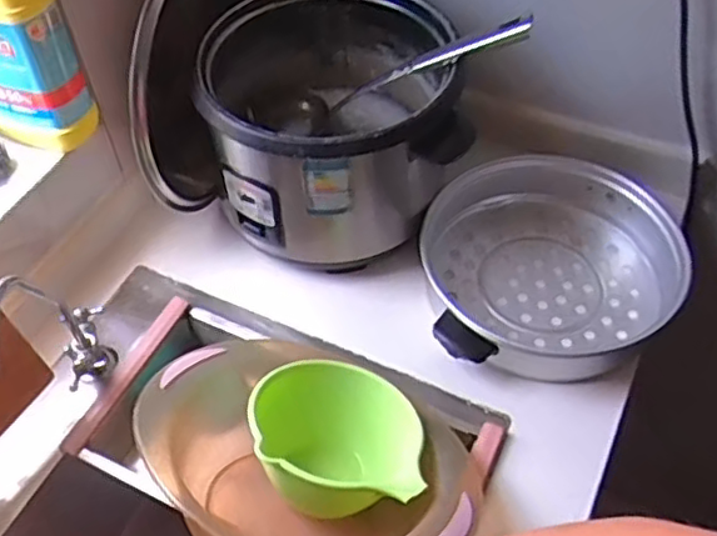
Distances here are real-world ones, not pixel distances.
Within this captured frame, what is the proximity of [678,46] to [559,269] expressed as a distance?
0.257 m

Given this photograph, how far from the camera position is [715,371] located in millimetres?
1208

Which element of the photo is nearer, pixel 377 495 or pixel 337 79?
pixel 377 495

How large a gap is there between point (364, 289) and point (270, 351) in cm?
13.0

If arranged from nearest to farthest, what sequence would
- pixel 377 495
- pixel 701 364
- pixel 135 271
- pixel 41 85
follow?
pixel 377 495 → pixel 41 85 → pixel 135 271 → pixel 701 364

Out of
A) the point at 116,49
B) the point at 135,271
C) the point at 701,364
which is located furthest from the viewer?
the point at 701,364

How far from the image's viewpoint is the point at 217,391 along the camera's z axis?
2.453 ft

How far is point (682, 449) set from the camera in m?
1.384

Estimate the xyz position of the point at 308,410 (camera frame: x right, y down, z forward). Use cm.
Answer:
(-5.2, 14.6, 75.8)

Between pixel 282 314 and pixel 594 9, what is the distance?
479 millimetres

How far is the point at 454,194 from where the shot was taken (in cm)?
81.3

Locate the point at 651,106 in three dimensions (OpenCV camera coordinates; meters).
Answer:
(0.325, -0.179, 0.853)

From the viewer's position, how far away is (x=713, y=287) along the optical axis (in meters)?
1.073

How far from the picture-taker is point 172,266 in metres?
0.862

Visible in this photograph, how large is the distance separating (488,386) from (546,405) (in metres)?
0.060

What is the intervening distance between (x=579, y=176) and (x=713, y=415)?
632 mm

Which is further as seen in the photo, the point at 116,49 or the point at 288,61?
the point at 288,61

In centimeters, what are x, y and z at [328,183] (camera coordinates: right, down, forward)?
(-2.9, -8.1, 70.8)

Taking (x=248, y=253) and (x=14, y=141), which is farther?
(x=248, y=253)

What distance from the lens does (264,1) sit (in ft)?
2.667

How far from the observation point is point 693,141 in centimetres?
84.8

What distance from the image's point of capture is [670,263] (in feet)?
2.654

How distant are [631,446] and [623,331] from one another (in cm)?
77.7
